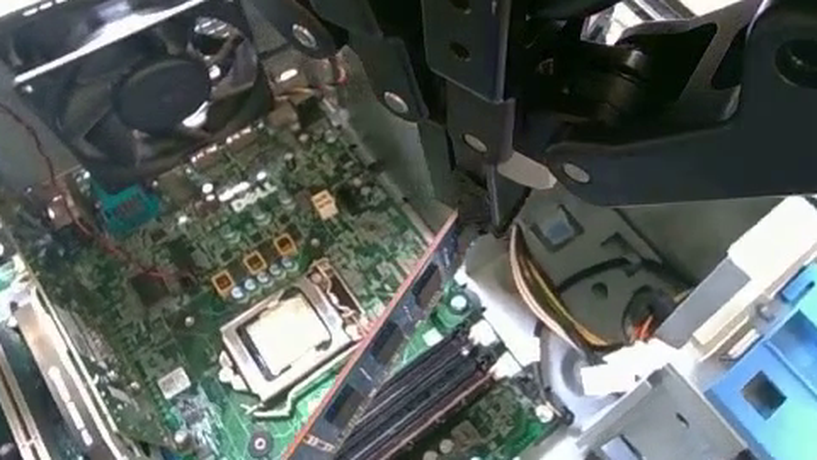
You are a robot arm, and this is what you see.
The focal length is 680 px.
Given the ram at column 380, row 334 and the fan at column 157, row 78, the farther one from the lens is the fan.
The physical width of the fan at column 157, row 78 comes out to 0.088 metres.
